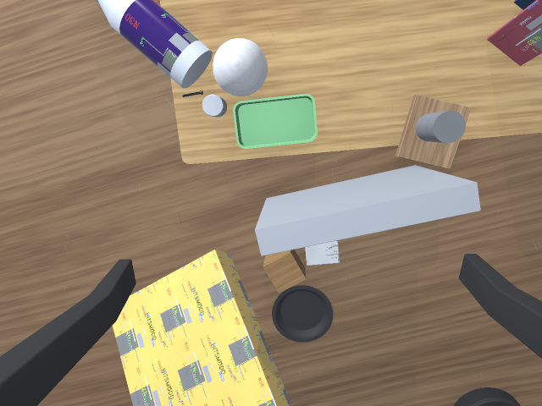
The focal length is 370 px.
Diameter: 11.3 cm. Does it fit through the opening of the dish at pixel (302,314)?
no
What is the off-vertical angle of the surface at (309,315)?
90 degrees
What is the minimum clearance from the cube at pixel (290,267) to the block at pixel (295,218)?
3.7 cm
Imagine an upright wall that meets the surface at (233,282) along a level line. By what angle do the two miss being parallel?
1 degree
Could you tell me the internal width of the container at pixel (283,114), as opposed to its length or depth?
4.6 cm
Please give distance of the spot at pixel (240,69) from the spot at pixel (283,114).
7.8 cm
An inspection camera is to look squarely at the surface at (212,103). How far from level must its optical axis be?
90 degrees
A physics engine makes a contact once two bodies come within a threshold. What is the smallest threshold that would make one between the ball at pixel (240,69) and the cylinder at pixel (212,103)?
0.9 cm
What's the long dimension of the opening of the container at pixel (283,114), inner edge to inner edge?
8.3 cm
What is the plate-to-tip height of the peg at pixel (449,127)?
5.1 cm
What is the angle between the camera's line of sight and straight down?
12 degrees
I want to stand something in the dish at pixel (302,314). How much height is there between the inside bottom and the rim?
1.0 cm
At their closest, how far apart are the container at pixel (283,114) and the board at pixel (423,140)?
9.4 cm
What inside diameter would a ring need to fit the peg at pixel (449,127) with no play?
3.0 cm
